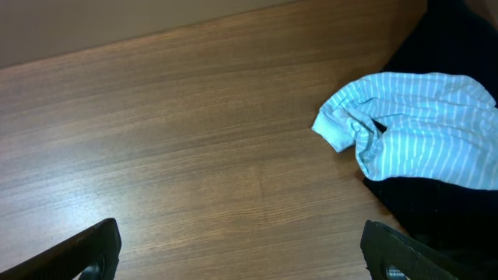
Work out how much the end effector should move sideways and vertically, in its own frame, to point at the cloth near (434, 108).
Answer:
0.252 meters right; 0.031 meters down
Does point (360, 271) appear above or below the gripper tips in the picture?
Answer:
below
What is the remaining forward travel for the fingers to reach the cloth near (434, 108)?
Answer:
roughly 0.255 meters
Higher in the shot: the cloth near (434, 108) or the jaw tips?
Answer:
the cloth near (434, 108)
